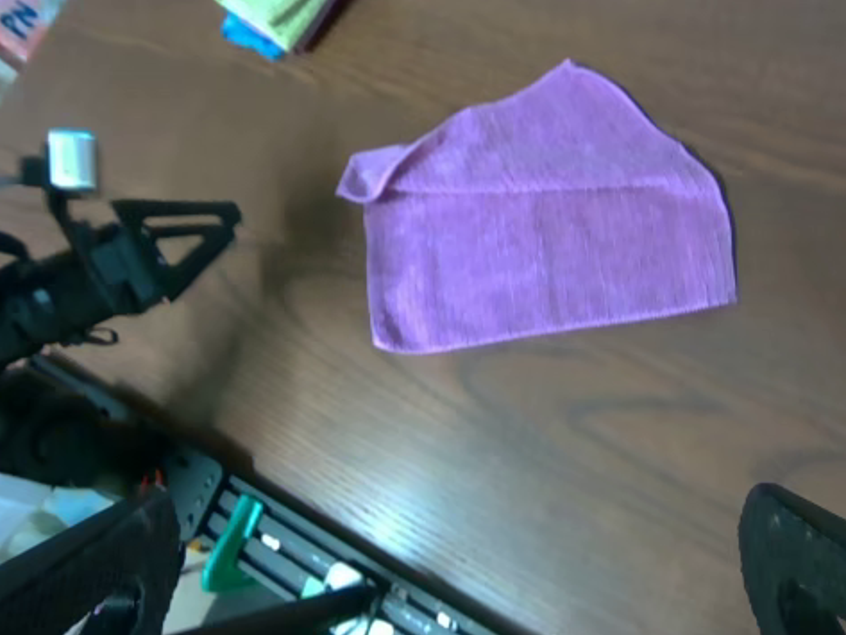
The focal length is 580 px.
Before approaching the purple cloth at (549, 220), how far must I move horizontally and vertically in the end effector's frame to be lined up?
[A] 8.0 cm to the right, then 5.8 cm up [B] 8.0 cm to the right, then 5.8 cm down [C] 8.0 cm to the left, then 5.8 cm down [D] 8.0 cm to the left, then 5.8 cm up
B
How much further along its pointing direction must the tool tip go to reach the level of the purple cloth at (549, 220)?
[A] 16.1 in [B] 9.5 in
A
